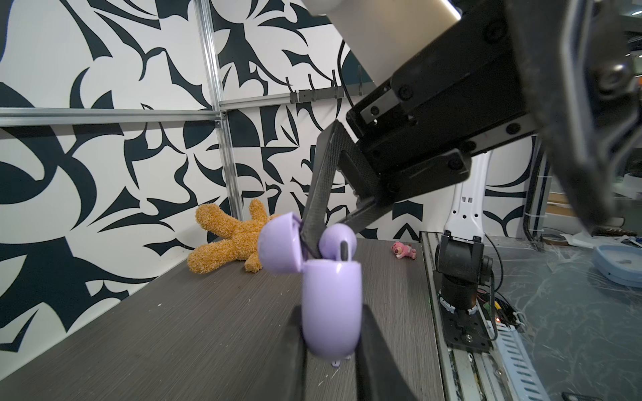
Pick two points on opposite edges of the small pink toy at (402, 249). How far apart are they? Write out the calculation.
Real size ~ 6.7 cm
Opposite edges: (391, 249), (415, 251)
Apparent size = sqrt((415 - 391)**2 + (251 - 249)**2) = 24 px
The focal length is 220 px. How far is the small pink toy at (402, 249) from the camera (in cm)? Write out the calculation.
Distance = focal length * real size / apparent size = 220 * 6.7 / 24 = 61.4 cm
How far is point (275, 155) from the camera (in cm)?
85.1
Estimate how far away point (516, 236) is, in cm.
68.5
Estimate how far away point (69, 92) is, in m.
0.48
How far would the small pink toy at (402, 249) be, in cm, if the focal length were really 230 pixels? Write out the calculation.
Distance = focal length * real size / apparent size = 230 * 6.7 / 24 = 64.2 cm
